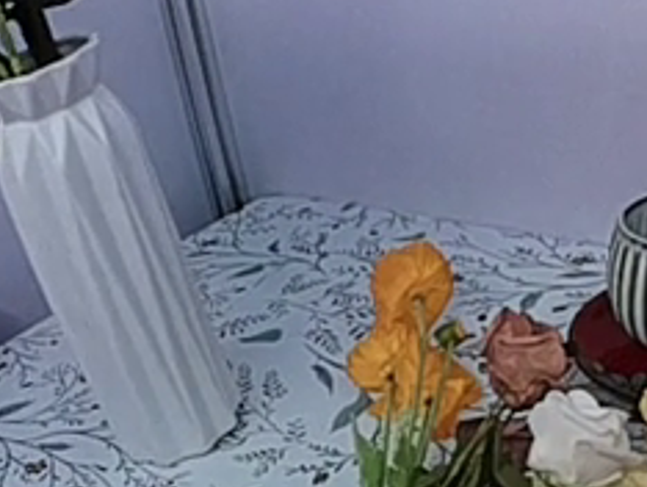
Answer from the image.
Prompt: Would sliding the orange flower at (x=416, y=280) leftward in the image start closing the horizontal gap to the white vase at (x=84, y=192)? Answer in JSON.
Response: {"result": "yes"}

Prompt: Facing the camera, which way do I nudge the white vase so it gets nearer the orange flower at (x=416, y=280), my left or right? Answer in JSON.
Response: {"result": "left"}

